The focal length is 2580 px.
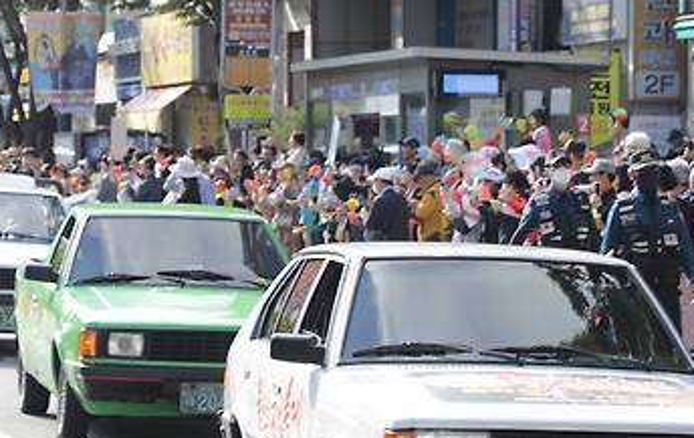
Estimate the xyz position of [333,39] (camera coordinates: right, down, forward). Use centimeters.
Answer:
(-28, -380, 5468)

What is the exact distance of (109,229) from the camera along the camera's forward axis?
16.5 m

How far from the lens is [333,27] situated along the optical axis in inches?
2156

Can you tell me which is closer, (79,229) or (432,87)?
(79,229)

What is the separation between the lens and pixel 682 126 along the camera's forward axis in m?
38.5

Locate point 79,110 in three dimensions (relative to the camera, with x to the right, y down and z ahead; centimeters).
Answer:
(-613, -250, 5920)

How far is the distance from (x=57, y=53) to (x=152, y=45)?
42.5 ft

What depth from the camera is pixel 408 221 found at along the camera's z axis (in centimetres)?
2177

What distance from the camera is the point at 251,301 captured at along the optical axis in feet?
51.5

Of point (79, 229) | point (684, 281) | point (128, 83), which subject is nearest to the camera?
point (79, 229)

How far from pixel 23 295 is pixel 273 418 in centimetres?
739

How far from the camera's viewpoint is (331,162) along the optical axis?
99.9 ft

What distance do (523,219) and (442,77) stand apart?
13.4 meters

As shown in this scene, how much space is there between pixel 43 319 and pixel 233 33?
79.3 ft

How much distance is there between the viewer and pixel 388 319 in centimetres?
1002

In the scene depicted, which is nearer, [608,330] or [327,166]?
[608,330]

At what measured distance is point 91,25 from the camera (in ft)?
182

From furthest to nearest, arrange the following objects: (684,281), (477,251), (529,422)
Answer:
(684,281)
(477,251)
(529,422)

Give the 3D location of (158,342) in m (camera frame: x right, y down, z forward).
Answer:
(-1.10, 0.72, 15.09)

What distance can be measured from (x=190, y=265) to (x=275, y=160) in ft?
53.6

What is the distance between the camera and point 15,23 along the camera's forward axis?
60219 millimetres

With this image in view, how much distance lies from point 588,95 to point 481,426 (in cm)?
2526

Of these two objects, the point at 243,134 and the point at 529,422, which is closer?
the point at 529,422
